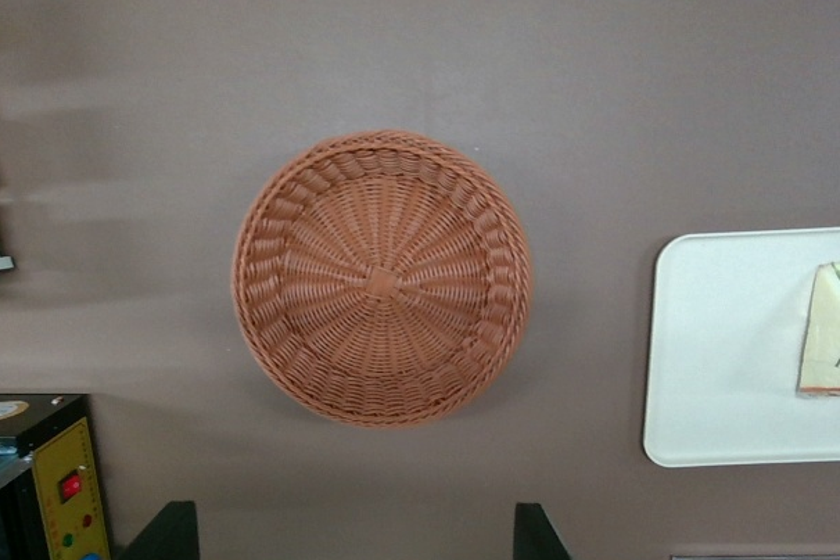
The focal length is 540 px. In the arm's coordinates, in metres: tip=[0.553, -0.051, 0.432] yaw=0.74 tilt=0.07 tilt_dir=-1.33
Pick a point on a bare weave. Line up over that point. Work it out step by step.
Bare weave: pixel (381, 276)
Where the gripper would land: (399, 299)
Offset right in the image ≈ -0.018 m
Offset up in the image ≈ 0.025 m
Image right, in the arm's axes = (cos(yaw), sin(yaw)) = (cos(0.74), sin(0.74)) = (0.738, 0.674)
Image up, in the arm's axes = (-sin(yaw), cos(yaw)) = (-0.674, 0.738)
Move = offset right × image right + offset up × image up = -0.018 × (0.738, 0.674) + 0.025 × (-0.674, 0.738) = (-0.030, 0.006) m
Goal = tip + move = (0.553, -0.051) + (-0.030, 0.006) = (0.523, -0.045) m
Distance to move = √((-0.030)² + 0.006²) = 0.031 m
Lined up to begin with (within 0.02 m)? 0.031 ≥ 0.02, so no
